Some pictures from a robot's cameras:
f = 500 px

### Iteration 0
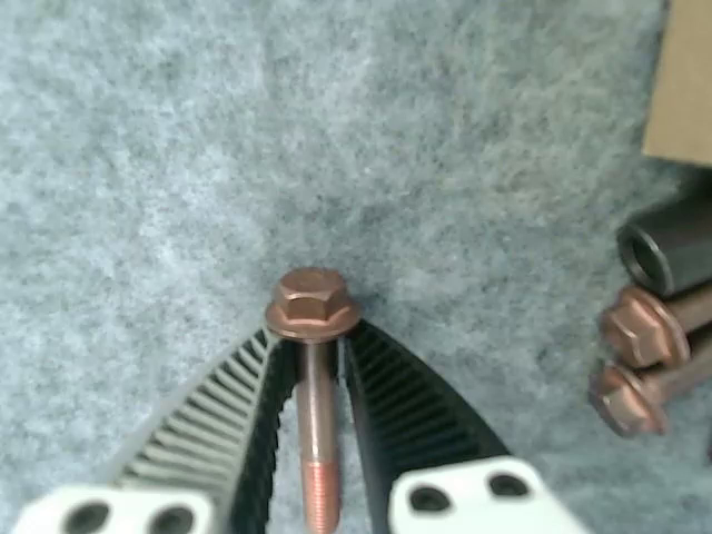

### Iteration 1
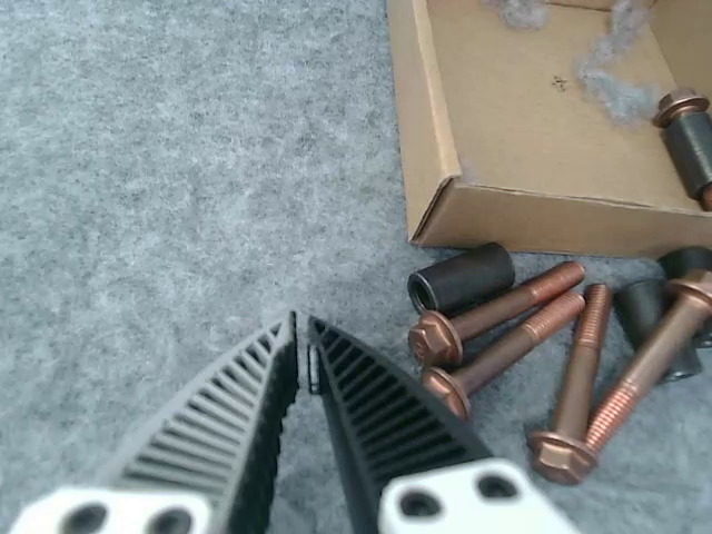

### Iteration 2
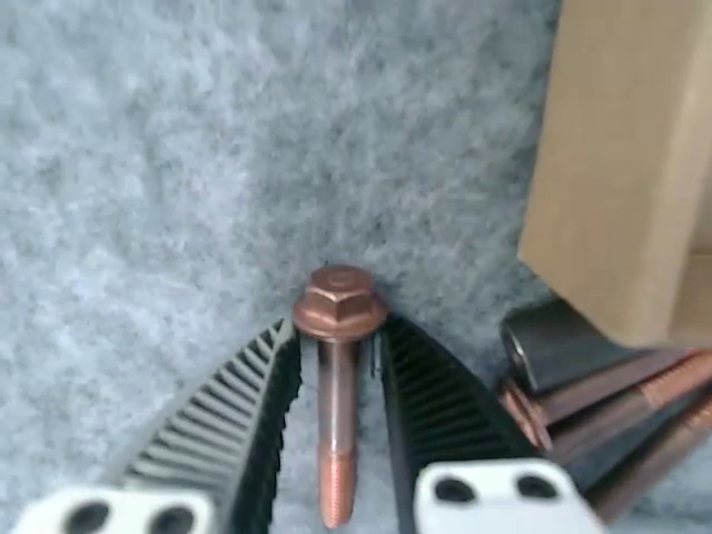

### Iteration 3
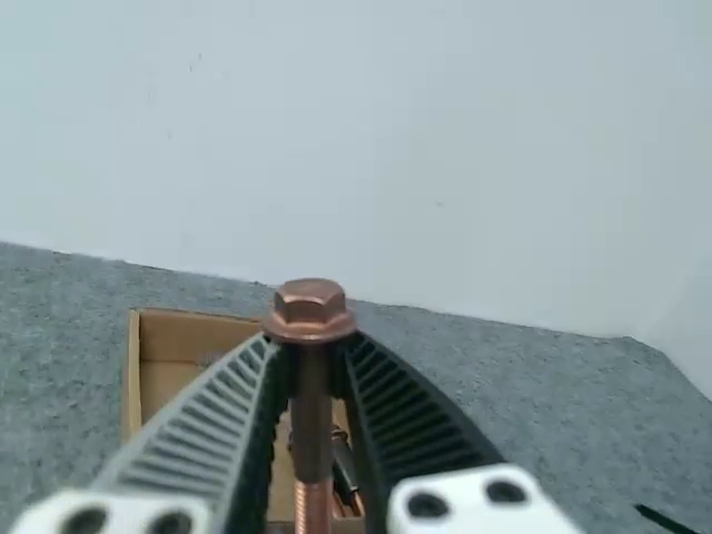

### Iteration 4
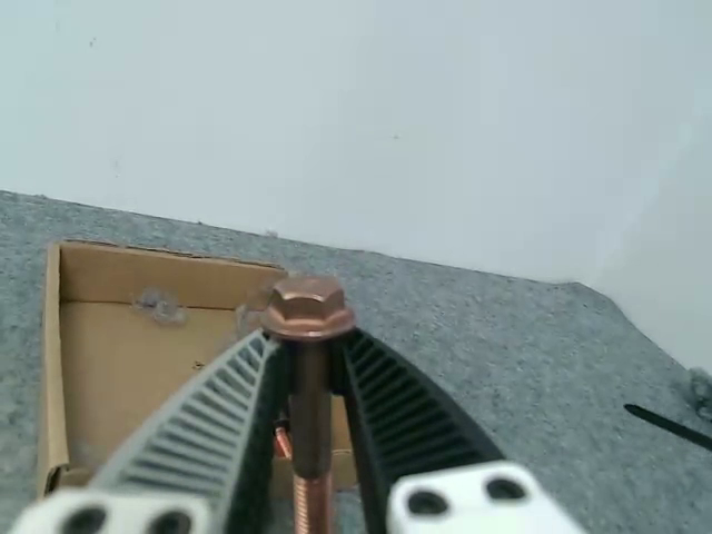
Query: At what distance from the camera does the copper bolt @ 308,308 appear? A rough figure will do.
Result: 12 cm.
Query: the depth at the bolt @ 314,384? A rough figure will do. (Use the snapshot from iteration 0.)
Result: 12 cm.
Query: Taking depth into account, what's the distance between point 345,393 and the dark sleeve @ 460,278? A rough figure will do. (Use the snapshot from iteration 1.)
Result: 8 cm.
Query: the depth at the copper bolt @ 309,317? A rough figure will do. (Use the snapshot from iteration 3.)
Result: 12 cm.
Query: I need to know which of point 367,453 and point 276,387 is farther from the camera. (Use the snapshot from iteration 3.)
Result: Point 276,387.
